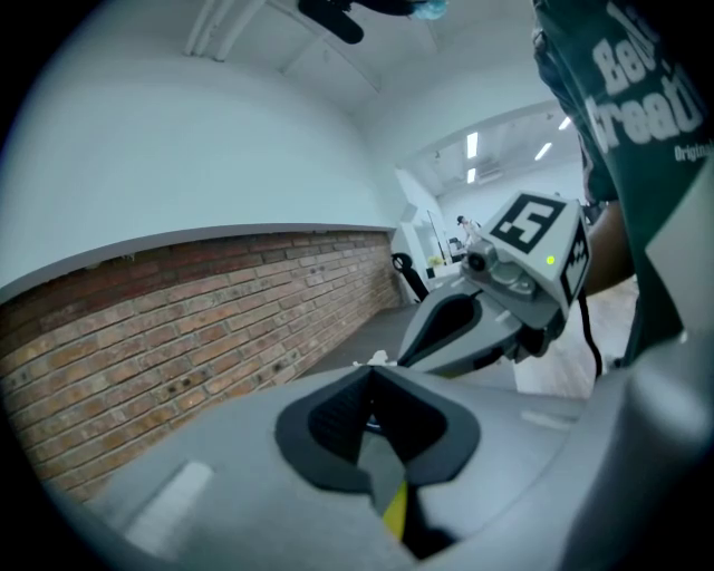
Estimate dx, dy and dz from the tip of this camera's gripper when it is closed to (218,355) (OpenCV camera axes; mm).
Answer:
(-551, 212, 368)

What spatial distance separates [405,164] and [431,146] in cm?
35.4

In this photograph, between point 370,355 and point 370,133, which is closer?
point 370,355

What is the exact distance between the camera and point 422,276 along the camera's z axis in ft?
5.84

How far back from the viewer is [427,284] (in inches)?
72.53

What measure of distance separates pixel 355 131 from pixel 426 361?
241.5cm

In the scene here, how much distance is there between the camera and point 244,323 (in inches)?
23.17

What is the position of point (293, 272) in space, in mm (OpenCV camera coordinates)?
(-368, -58, 831)

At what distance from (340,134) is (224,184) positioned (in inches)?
54.52

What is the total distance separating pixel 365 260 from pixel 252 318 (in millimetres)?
948

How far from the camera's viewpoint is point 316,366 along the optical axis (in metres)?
0.75

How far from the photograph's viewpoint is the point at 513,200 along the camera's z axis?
12.3 centimetres

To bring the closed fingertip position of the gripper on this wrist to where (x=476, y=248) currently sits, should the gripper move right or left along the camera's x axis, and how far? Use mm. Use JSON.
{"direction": "right", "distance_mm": 90}

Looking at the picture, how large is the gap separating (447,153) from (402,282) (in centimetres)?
371.8

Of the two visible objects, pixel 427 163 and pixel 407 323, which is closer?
pixel 407 323

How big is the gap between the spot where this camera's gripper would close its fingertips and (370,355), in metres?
0.65

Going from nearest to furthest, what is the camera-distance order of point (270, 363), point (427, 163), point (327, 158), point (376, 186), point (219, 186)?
1. point (219, 186)
2. point (270, 363)
3. point (327, 158)
4. point (376, 186)
5. point (427, 163)

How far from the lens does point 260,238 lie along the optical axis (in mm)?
712

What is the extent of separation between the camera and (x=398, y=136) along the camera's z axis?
59.71 inches

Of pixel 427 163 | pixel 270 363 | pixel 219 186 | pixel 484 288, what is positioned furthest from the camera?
pixel 427 163

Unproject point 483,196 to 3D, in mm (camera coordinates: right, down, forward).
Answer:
(3761, -2767, 4344)

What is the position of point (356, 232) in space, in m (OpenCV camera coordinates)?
(-0.071, -0.425, 1.355)

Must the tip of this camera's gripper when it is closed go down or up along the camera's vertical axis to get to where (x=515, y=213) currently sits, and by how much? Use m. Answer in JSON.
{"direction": "up", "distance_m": 0.116}

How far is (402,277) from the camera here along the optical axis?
1776 millimetres

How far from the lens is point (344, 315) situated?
104.3 cm

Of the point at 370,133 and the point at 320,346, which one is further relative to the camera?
the point at 370,133

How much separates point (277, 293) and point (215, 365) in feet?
1.30
